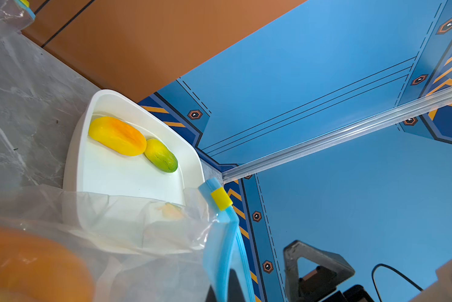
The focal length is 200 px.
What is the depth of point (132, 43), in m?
0.419
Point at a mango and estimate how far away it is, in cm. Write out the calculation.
Position in the image: (118, 135)
Edge pixels: (111, 148), (125, 122)
Apparent size = sqrt((125 - 111)^2 + (148 - 122)^2) = 30 px
True size ≈ 5.8 cm
Distance = focal length * true size / apparent size = 200 * 5.8 / 30 = 38.7 cm
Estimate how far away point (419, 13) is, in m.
0.464
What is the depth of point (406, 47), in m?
0.541
